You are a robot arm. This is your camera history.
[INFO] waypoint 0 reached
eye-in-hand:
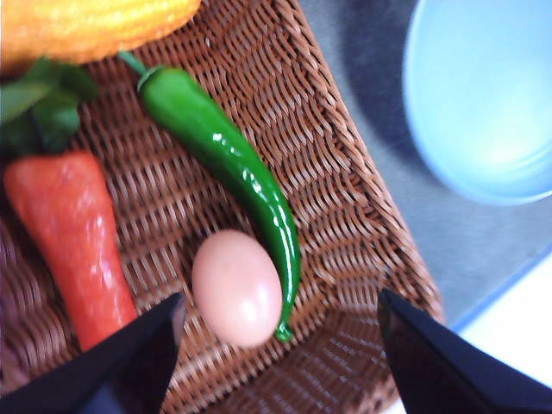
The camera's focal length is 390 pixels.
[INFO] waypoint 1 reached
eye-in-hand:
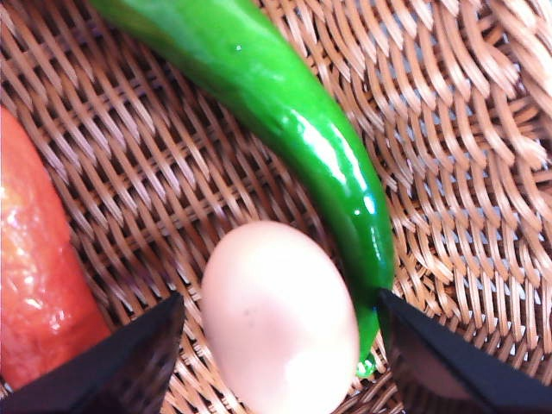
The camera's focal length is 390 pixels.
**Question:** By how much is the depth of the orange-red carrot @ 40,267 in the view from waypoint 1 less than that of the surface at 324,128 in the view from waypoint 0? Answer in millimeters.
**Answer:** 124 mm

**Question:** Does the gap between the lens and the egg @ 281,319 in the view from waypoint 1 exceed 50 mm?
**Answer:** yes

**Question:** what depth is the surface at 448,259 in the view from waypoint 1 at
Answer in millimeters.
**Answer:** about 148 mm

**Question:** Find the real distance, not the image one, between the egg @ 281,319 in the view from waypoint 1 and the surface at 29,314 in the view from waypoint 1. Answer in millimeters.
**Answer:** about 64 mm

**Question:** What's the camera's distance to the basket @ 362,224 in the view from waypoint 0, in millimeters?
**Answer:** about 229 mm

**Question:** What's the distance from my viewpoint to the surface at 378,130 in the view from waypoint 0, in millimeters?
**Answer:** about 308 mm

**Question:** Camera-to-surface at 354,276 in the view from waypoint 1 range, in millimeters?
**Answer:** about 127 mm

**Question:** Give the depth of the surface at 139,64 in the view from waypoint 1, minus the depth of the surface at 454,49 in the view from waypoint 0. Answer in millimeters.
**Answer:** -227 mm

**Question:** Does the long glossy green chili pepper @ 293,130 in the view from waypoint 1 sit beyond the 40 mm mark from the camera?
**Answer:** yes

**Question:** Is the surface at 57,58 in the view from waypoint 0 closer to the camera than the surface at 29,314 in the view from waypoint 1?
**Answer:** no

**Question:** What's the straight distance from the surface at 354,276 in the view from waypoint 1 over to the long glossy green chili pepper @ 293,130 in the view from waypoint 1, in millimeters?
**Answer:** about 52 mm

